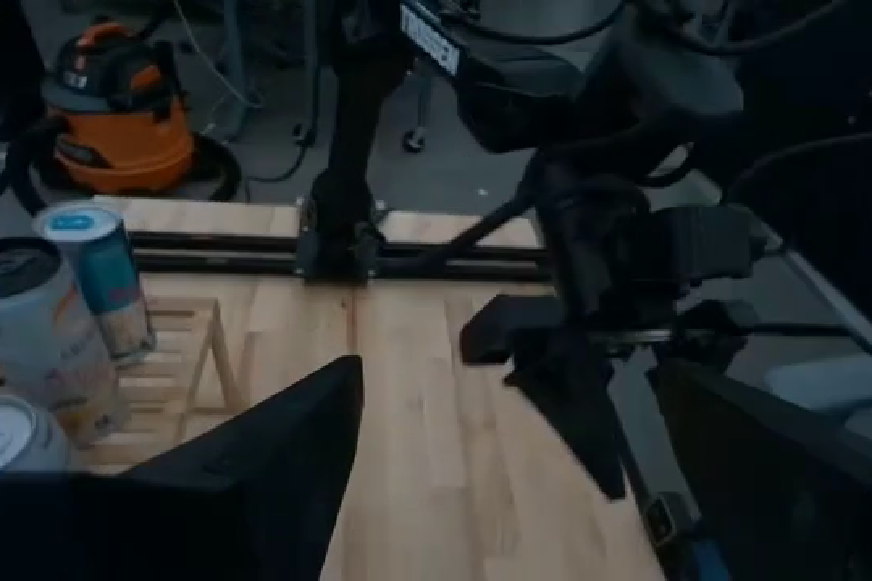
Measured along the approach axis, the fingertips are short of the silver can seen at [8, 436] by 5.0 in.
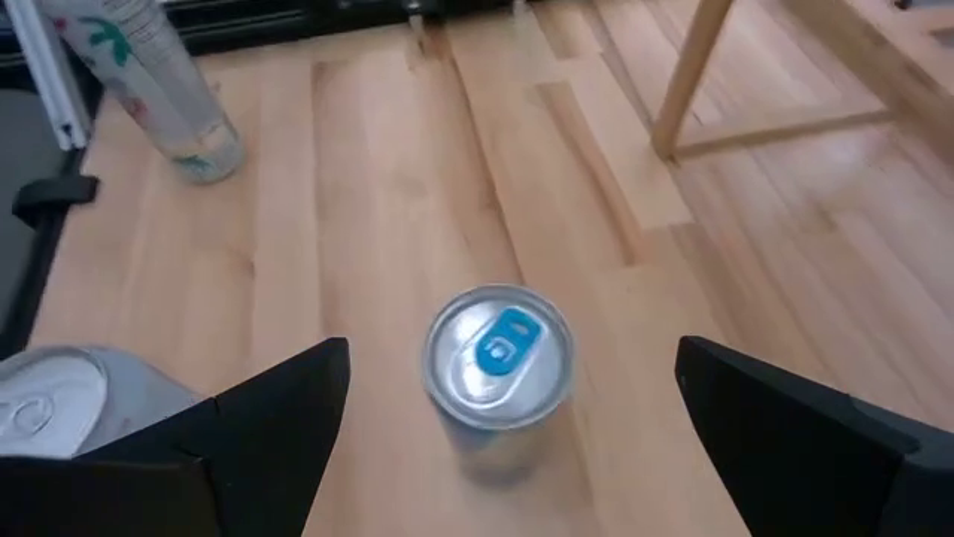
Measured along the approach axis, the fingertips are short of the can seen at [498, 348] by 1.8 in.
